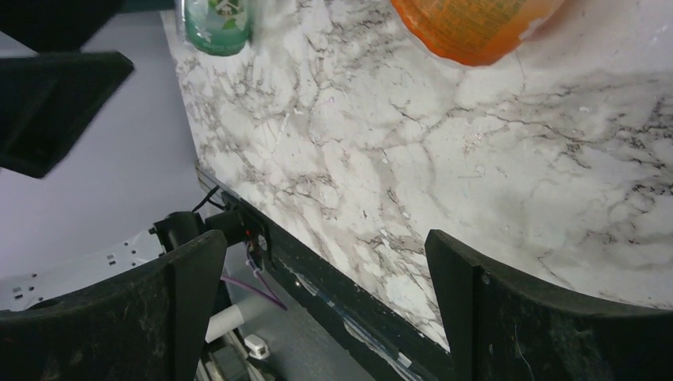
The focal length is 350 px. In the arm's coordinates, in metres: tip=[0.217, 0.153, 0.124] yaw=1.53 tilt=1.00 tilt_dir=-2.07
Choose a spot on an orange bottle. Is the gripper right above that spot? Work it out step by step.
Orange bottle: at (471, 31)
Spot straight below the gripper: (477, 171)
Offset right in the picture ≈ 0.018 m
Offset up in the picture ≈ 0.079 m
Picture right, in the arm's axes = (cos(yaw), sin(yaw)) = (cos(1.53), sin(1.53)) = (0.041, 0.999)
Picture up, in the arm's axes = (-sin(yaw), cos(yaw)) = (-0.999, 0.041)
Move = offset right × picture right + offset up × picture up = 0.018 × (0.041, 0.999) + 0.079 × (-0.999, 0.041) = (-0.078, 0.021) m
Target = tip + move = (0.217, 0.153) + (-0.078, 0.021) = (0.139, 0.174) m
Distance to move = √((-0.078)² + 0.021²) = 0.081 m
Lined up (within 0.02 m)? 0.081 ≥ 0.02, so no
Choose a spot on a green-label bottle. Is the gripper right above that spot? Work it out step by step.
Green-label bottle: at (216, 17)
Spot straight below the gripper: (477, 171)
Offset right in the picture ≈ -0.265 m
Offset up in the picture ≈ 0.079 m
Picture right, in the arm's axes = (cos(yaw), sin(yaw)) = (cos(1.53), sin(1.53)) = (0.041, 0.999)
Picture up, in the arm's axes = (-sin(yaw), cos(yaw)) = (-0.999, 0.041)
Move = offset right × picture right + offset up × picture up = -0.265 × (0.041, 0.999) + 0.079 × (-0.999, 0.041) = (-0.090, -0.261) m
Target = tip + move = (0.217, 0.153) + (-0.090, -0.261) = (0.127, -0.108) m
Distance to move = √((-0.090)² + (-0.261)²) = 0.276 m
Lined up (within 0.02 m)? 0.276 ≥ 0.02, so no
